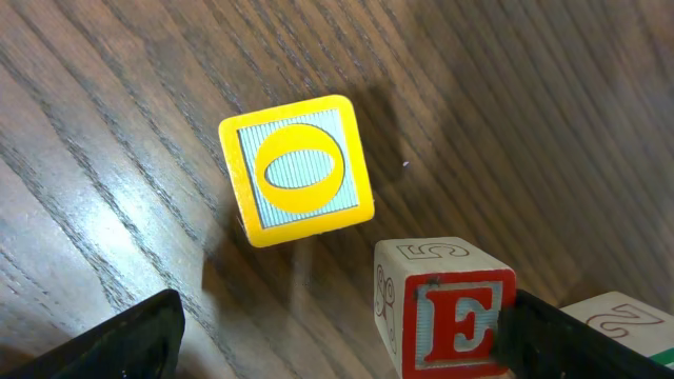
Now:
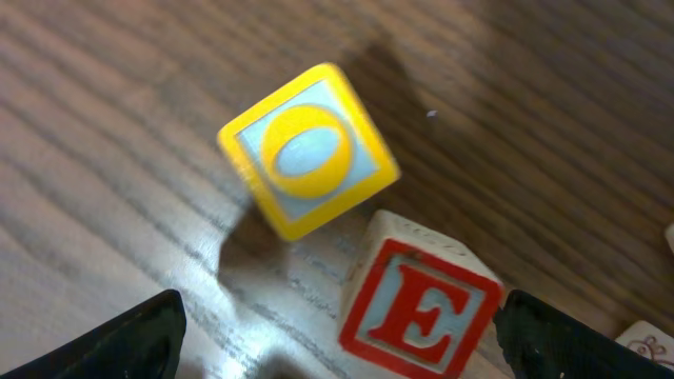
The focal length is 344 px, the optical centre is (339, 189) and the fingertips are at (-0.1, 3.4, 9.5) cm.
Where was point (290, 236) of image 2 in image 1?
[256, 243]
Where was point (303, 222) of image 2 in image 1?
[274, 233]
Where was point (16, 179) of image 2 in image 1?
out of view
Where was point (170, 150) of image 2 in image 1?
[140, 111]
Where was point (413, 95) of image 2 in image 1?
[396, 143]
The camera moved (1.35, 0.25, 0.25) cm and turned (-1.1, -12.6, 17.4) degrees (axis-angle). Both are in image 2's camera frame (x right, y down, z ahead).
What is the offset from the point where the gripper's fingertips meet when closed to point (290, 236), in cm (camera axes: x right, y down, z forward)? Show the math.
In image 1: (256, 243)
Lens distortion: small
Without the rotation = (256, 243) rotated by (1.1, 12.6, -17.4) degrees = (350, 246)
Disparity in x = 350 - 290 = 60 px
Pixels from centre = 350 - 339 = 11 px
Depth = (focal length * move right - pixels from centre * move ahead) / disparity = (344 * 1.35 - 11 * 0.25) / 60 = (464.4 - 2.75) / 60 = 461.65 / 60 = 7.7 cm
Right of the camera = (x - centre x) * depth / focal length = (290 - 339) * 7.7 / 344 = -1.1 cm
Down from the camera = (y - centre y) * depth / focal length = (236 - 189) * 7.7 / 344 = 1.1 cm
Offset = (right, down, depth) - fingertips = (-1.1, 1.1, 7.7) - (-0.1, 3.4, 9.5) = (-1.0, -2.3, -1.8) cm
If I closed now, would that point be between the fingertips? no
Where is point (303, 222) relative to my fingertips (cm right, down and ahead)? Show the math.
In image 1: (274, 233)
Lens distortion: small
Without the rotation = (274, 233) rotated by (1.1, 12.6, -17.4) degrees = (364, 232)
Disparity in x = 364 - 303 = 61 px
Pixels from centre = 364 - 339 = 25 px
Depth = (focal length * move right - pixels from centre * move ahead) / disparity = (344 * 1.35 - 25 * 0.25) / 61 = (464.4 - 6.25) / 61 = 458.15 / 61 = 7.5 cm
Right of the camera = (x - centre x) * depth / focal length = (303 - 339) * 7.5 / 344 = -0.8 cm
Down from the camera = (y - centre y) * depth / focal length = (222 - 189) * 7.5 / 344 = 0.7 cm
Offset = (right, down, depth) - fingertips = (-0.8, 0.7, 7.5) - (-0.1, 3.4, 9.5) = (-0.7, -2.7, -2.0) cm
If I closed now, would that point be between the fingertips? no
